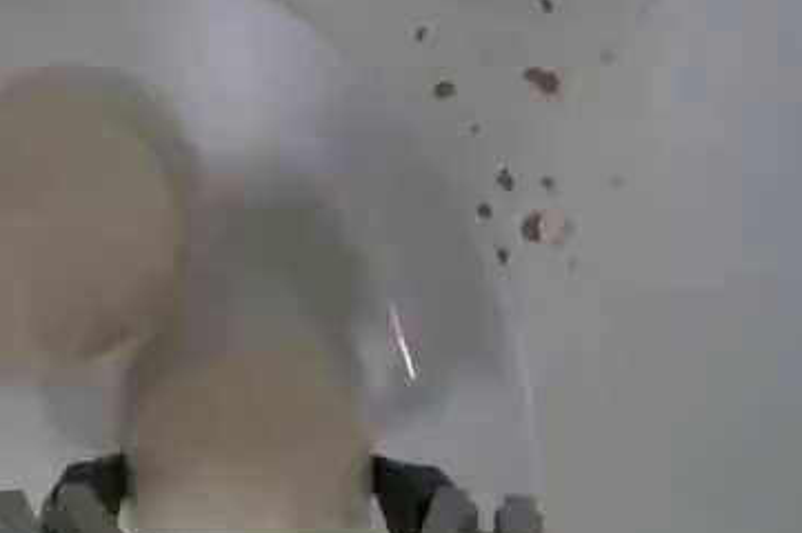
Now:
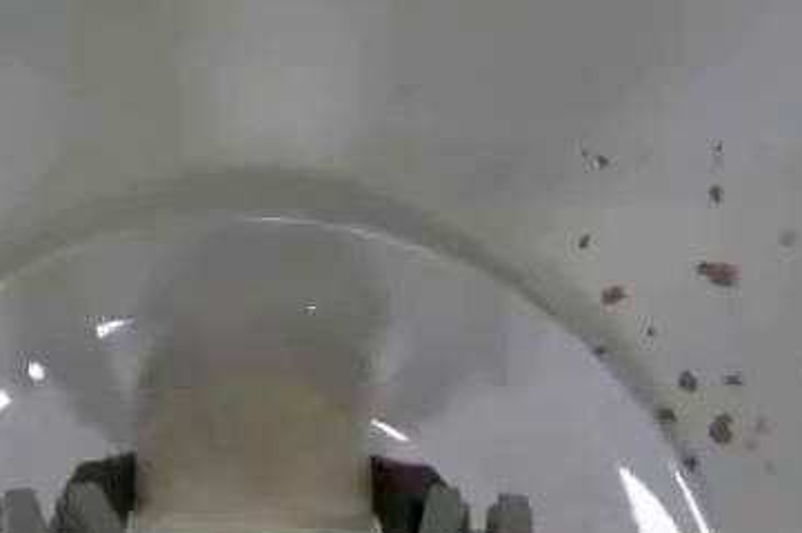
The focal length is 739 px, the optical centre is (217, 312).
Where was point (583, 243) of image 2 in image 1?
[419, 36]
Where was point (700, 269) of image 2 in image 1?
[528, 74]
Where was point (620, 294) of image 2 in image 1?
[450, 89]
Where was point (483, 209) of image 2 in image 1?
out of view
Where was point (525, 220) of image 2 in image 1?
[364, 8]
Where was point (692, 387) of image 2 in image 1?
[508, 185]
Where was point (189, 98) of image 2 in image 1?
out of view
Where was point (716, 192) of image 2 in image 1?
[547, 3]
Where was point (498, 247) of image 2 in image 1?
[335, 31]
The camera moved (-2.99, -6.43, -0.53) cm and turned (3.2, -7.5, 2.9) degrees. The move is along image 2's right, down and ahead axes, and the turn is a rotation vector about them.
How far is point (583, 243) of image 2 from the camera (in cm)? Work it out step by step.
Same point in image 1: (419, 36)
Lens distortion: small
Without the rotation = (419, 36) rotated by (-3.2, 7.5, -2.9) degrees = (508, 59)
Disparity in y = 59 − 243 = -184 px
Pixels from centre = 59 − 312 = -253 px
Depth = (focal length × move down − pixels from centre × move ahead) ÷ disparity = (739 × (-6.43) − (-253) × (-0.53)) ÷ (-184) = (-4751.77 − 134.09) ÷ (-184) = -4885.86 ÷ (-184) = 26.6 cm
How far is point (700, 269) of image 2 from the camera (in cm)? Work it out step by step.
Same point in image 1: (528, 74)
Lens distortion: small
Without the rotation = (528, 74) rotated by (-3.2, 7.5, -2.9) degrees = (630, 86)
Disparity in y = 86 − 269 = -183 px
Pixels from centre = 86 − 312 = -226 px
Depth = (focal length × move down − pixels from centre × move ahead) ÷ disparity = (739 × (-6.43) − (-226) × (-0.53)) ÷ (-183) = (-4751.77 − 119.78) ÷ (-183) = -4871.55 ÷ (-183) = 26.6 cm
